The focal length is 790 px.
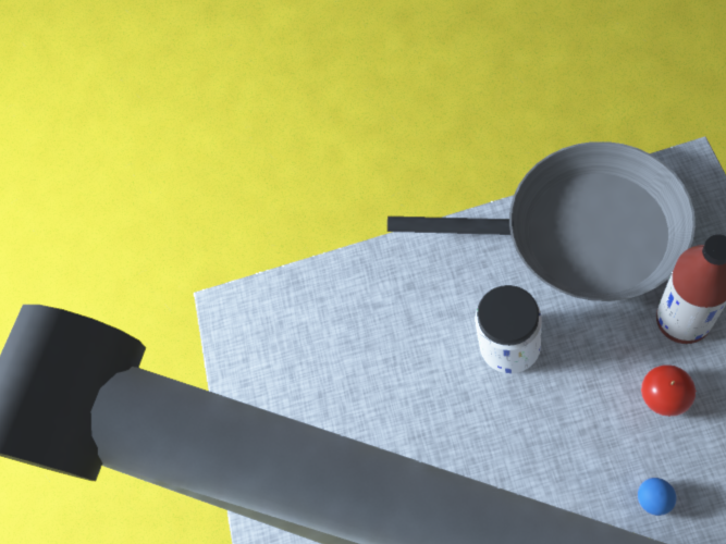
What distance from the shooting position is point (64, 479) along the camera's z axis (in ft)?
5.85

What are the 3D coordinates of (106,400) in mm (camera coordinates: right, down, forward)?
(-105, 53, 325)

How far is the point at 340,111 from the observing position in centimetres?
204.7

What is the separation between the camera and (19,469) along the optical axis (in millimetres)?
1815

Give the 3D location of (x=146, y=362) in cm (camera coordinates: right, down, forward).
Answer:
(-50.9, 21.4, 186.1)

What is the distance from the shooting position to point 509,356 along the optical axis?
0.95 metres

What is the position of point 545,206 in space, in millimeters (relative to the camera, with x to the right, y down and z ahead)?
(260, -94, 1109)

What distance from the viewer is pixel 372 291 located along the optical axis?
1.11 metres

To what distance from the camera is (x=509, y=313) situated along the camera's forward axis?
0.93 meters

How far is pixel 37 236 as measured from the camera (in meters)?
2.07

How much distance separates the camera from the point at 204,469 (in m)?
0.33

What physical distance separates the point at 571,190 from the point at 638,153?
0.334 feet

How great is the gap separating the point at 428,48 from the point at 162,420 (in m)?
1.88

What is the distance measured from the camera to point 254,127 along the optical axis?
2079 mm
